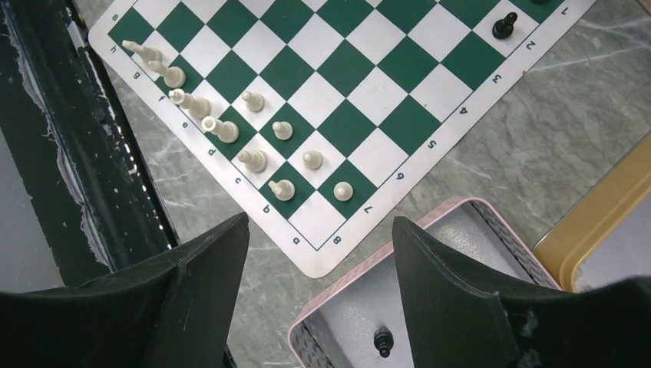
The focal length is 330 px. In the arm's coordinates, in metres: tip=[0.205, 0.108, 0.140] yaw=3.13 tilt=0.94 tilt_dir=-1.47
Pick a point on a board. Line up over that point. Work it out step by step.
Board: pixel (383, 74)
Where the gripper would land: (349, 214)
Error right in the image ≈ 0.030 m
Error up in the image ≈ 0.118 m
Image right, in the arm's axes = (cos(yaw), sin(yaw)) = (cos(3.13), sin(3.13)) = (-1.000, 0.012)
Image up, in the arm's axes = (-sin(yaw), cos(yaw)) = (-0.012, -1.000)
Move = error right · image right + error up · image up = 0.030 · (-1.000, 0.012) + 0.118 · (-0.012, -1.000) = (-0.031, -0.118) m
Goal = tip + move = (0.205, 0.108) + (-0.031, -0.118) = (0.174, -0.010) m
Distance to move = √((-0.031)² + (-0.118)²) = 0.122 m
Lined up to begin with (within 0.02 m)? 0.122 ≥ 0.02, so no
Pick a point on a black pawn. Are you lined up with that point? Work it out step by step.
Black pawn: pixel (503, 28)
Where the gripper would land: (349, 214)
Error right in the image ≈ 0.124 m
Error up in the image ≈ 0.147 m
Image right, in the arm's axes = (cos(yaw), sin(yaw)) = (cos(3.13), sin(3.13)) = (-1.000, 0.012)
Image up, in the arm's axes = (-sin(yaw), cos(yaw)) = (-0.012, -1.000)
Move = error right · image right + error up · image up = 0.124 · (-1.000, 0.012) + 0.147 · (-0.012, -1.000) = (-0.126, -0.146) m
Goal = tip + move = (0.205, 0.108) + (-0.126, -0.146) = (0.079, -0.038) m
Distance to move = √((-0.126)² + (-0.146)²) = 0.193 m
Lined up (within 0.02 m)? 0.193 ≥ 0.02, so no
